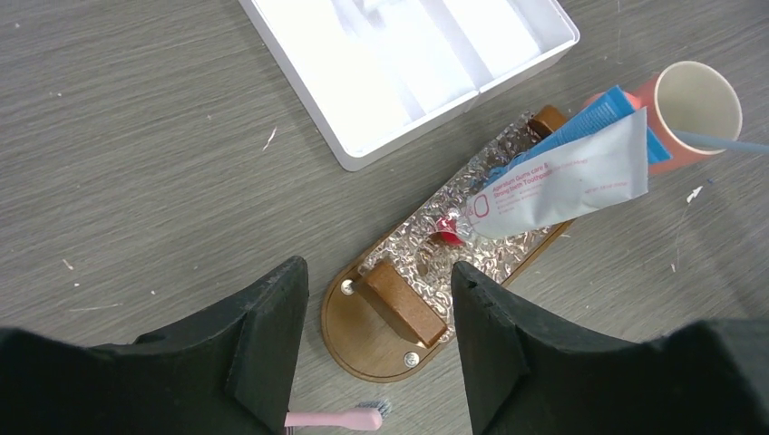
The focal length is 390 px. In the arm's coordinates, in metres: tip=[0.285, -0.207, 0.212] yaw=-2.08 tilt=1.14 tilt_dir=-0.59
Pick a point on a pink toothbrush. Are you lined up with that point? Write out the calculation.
Pink toothbrush: at (359, 419)
Spot straight below the gripper: (342, 296)
Offset right in the image ~ 0.003 m
Offset up in the image ~ -0.066 m
Image right, in the arm's axes = (cos(yaw), sin(yaw)) = (cos(-2.08), sin(-2.08)) = (-0.487, -0.873)
Image up, in the arm's axes = (-sin(yaw), cos(yaw)) = (0.873, -0.487)
Move = offset right * image right + offset up * image up = 0.003 * (-0.487, -0.873) + (-0.066) * (0.873, -0.487) = (-0.059, 0.030) m
New position = tip + move = (0.285, -0.207) + (-0.059, 0.030) = (0.226, -0.177) m
Length of the move = sqrt((-0.059)**2 + 0.030**2) = 0.066 m
Lined up (within 0.02 m)? 0.066 >= 0.02, so no
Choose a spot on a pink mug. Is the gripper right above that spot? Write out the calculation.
Pink mug: at (690, 100)
Spot straight below the gripper: (342, 296)
Offset right in the image ~ 0.300 m
Offset up in the image ~ 0.172 m
Image right, in the arm's axes = (cos(yaw), sin(yaw)) = (cos(-2.08), sin(-2.08)) = (-0.487, -0.873)
Image up, in the arm's axes = (-sin(yaw), cos(yaw)) = (0.873, -0.487)
Move = offset right * image right + offset up * image up = 0.300 * (-0.487, -0.873) + 0.172 * (0.873, -0.487) = (0.004, -0.346) m
New position = tip + move = (0.285, -0.207) + (0.004, -0.346) = (0.289, -0.553) m
Length of the move = sqrt(0.004**2 + (-0.346)**2) = 0.346 m
Lined up (within 0.02 m)? 0.346 >= 0.02, so no
